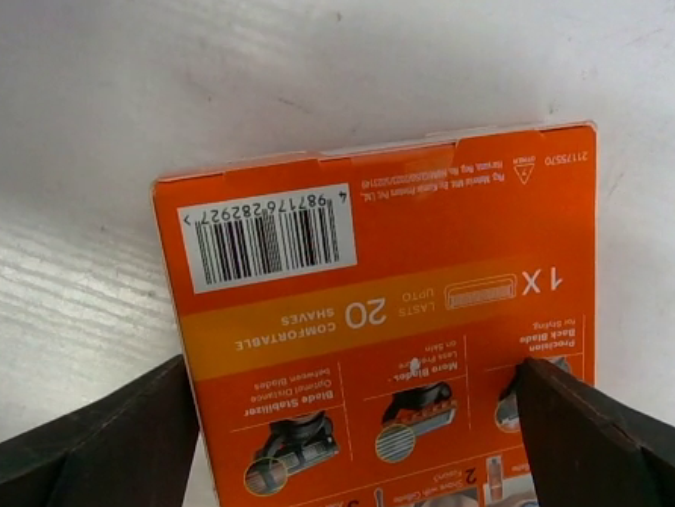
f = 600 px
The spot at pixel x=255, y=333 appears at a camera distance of 13 cm.
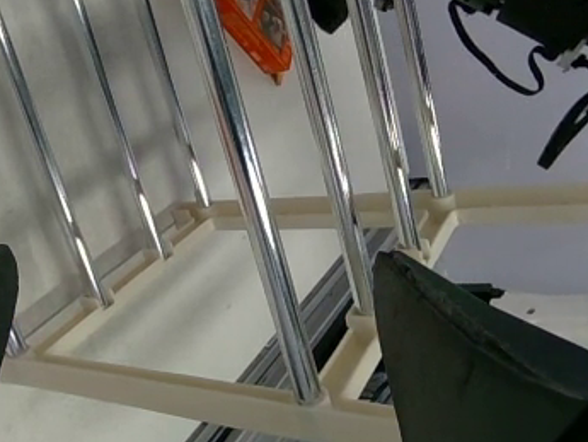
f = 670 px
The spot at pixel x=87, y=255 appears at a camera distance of 36 cm.
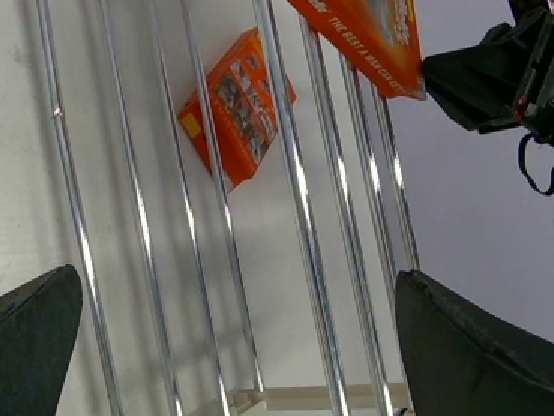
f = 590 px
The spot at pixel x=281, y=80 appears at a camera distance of 31 cm.
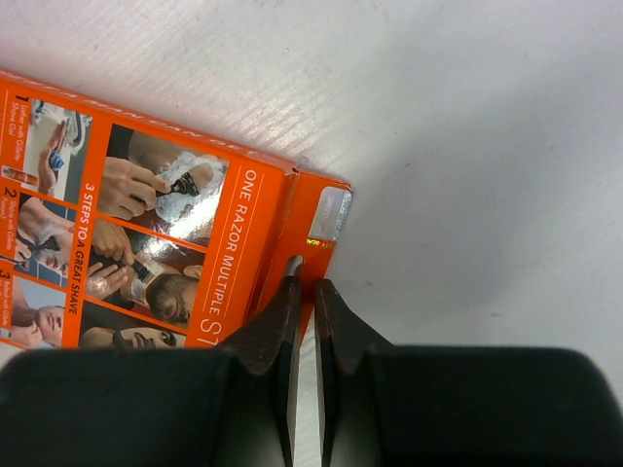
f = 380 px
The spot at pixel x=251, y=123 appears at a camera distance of 14 cm.
